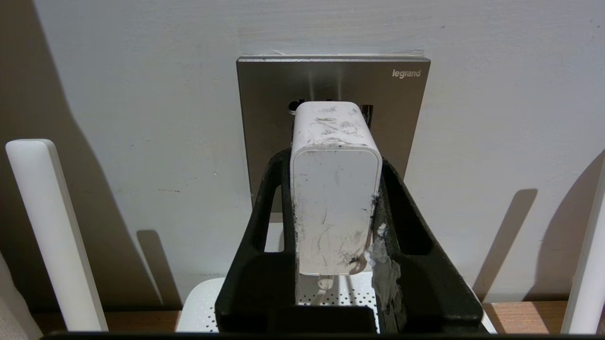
**Question:** The scuffed white adapter, length end to end? (in cm) Format: JSON
**Answer:** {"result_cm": 7.3}

**Question:** To pick up the scuffed white adapter, how wide is it across? (in cm) Format: JSON
**Answer:** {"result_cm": 3.2}

**Question:** Depth estimate for the white router, please. (in cm) Format: JSON
**Answer:** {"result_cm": 21.7}

**Question:** Report the depth value at the grey wall socket. (in cm) Format: JSON
**Answer:** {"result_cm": 15.2}

